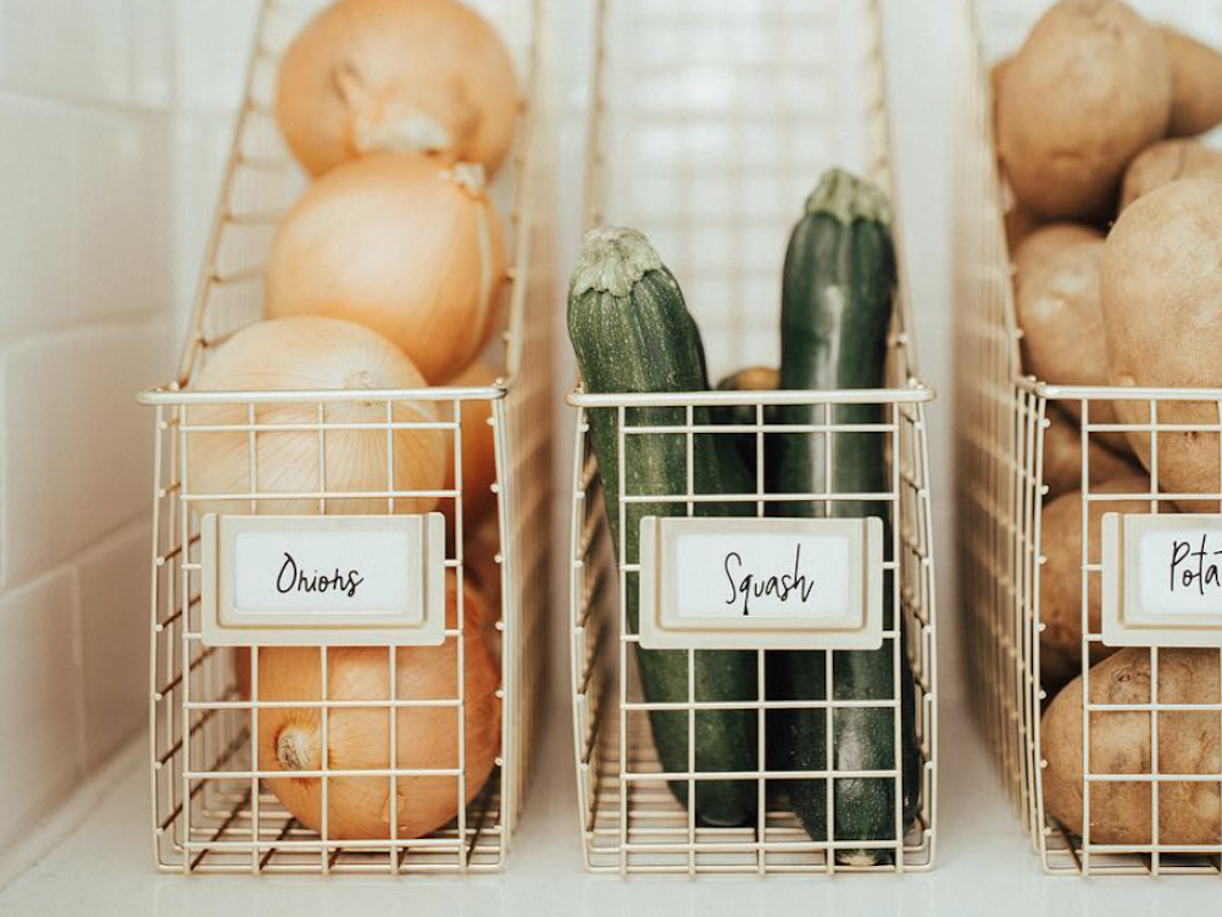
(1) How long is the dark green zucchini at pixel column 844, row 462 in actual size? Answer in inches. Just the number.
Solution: 10.3
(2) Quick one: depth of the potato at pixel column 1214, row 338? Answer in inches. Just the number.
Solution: 30.4
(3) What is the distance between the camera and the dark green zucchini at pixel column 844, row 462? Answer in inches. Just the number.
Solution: 32.4
